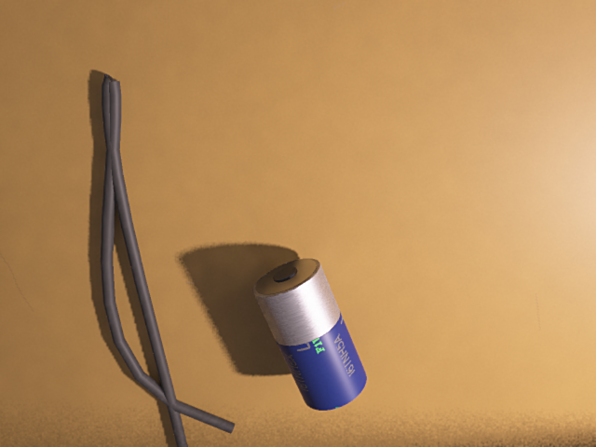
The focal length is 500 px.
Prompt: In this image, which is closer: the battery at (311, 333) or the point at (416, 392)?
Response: Looks like the battery at (311, 333).

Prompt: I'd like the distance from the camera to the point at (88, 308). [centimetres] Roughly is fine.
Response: About 20 centimetres from the camera.

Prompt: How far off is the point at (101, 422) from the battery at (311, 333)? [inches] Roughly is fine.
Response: Straight line: 4 inches.

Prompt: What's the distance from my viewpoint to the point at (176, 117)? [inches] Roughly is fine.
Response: 7 inches, roughly.

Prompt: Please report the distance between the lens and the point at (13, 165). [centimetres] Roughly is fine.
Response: It's about 18 centimetres away.

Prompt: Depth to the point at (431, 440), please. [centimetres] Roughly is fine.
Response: The camera is 22 centimetres from the point at (431, 440).

